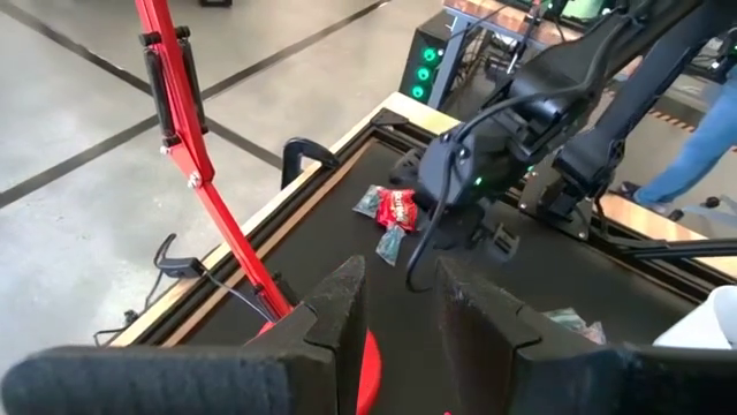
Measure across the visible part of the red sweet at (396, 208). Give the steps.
True size ≈ 6.2 cm
Edges: (379, 207), (417, 211)
Size in the image = √((417 − 379)² + (211 − 207)²) = 38 px
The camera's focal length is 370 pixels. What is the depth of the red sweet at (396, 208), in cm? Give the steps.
Depth = focal length × true size ÷ size in the image = 370 × 6.2 ÷ 38 = 60.4 cm
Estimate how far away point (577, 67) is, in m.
0.330
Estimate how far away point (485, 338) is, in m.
0.070
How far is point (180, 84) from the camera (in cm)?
25.9
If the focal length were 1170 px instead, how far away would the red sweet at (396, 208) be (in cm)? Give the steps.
Depth = focal length × true size ÷ size in the image = 1170 × 6.2 ÷ 38 = 190.9 cm
